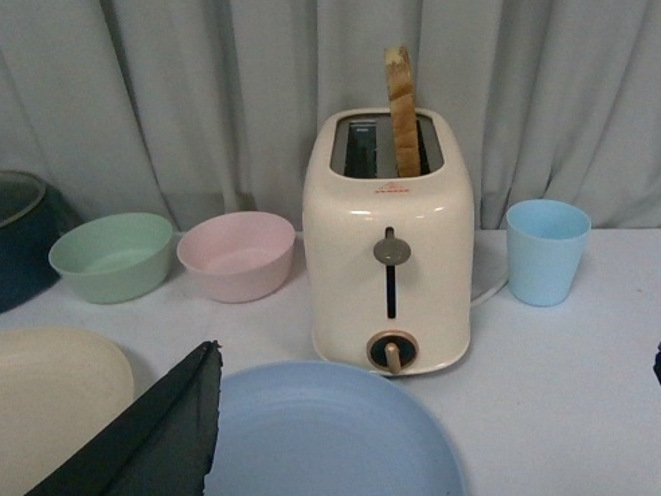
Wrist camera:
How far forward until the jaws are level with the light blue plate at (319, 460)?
It's 16.5 centimetres.
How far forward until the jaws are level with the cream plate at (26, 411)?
It's 20.8 centimetres.
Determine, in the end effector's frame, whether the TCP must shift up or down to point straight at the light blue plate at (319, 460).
It's down.
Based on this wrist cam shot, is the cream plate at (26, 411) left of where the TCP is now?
yes
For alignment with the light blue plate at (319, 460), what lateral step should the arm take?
Estimate: 4.7 centimetres to the left.
